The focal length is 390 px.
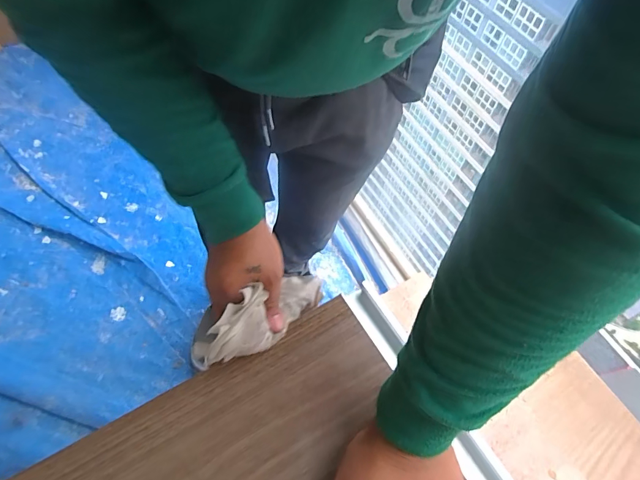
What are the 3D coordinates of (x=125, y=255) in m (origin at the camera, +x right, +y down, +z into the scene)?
(-0.569, 0.044, 1.125)

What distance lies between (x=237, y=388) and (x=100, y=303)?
875 millimetres

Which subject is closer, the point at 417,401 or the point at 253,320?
the point at 417,401

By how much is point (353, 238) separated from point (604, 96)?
101.4cm

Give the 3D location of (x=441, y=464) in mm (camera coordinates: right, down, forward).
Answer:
(98, 182, 319)

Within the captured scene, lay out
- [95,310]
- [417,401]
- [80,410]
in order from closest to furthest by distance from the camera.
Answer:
[417,401]
[80,410]
[95,310]

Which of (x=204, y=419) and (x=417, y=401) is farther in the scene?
(x=204, y=419)

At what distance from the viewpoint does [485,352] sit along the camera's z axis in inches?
9.51

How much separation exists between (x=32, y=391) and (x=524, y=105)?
3.893 ft

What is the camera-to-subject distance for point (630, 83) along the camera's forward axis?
151mm

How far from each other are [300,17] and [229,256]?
0.728 ft

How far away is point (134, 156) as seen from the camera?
1.300 meters

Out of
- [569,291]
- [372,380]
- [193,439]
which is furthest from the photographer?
[372,380]

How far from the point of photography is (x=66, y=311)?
3.449 ft

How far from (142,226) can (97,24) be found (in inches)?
39.16

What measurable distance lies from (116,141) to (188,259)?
1.694 feet

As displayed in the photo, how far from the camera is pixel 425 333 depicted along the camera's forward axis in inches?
11.28

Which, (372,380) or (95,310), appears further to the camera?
(95,310)

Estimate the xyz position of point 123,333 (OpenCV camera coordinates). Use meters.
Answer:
(-0.530, 0.251, 1.034)

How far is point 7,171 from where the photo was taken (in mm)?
1253

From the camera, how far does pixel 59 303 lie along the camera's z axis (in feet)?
3.489

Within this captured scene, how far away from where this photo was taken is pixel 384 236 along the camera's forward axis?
114.7cm

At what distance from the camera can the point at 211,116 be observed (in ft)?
1.177
